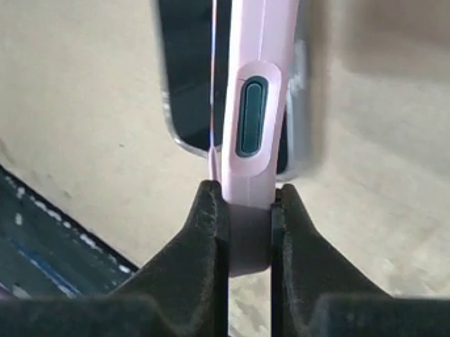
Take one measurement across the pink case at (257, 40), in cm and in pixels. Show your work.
Real size ~ 1.2 cm
Edge pixels: (229, 39), (292, 43)
Size in pixels = sqrt((292 - 229)**2 + (43 - 39)**2) = 63 px
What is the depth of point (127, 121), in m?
0.31
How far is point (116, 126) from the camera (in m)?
0.31
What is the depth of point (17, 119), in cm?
38.2
